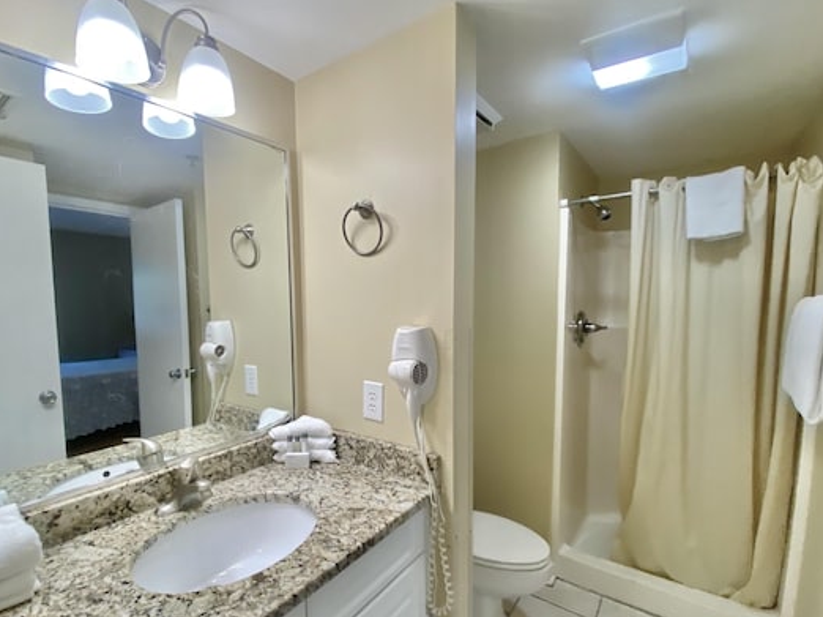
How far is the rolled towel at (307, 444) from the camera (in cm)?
142.1
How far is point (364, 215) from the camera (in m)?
1.319
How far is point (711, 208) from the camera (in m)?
1.754
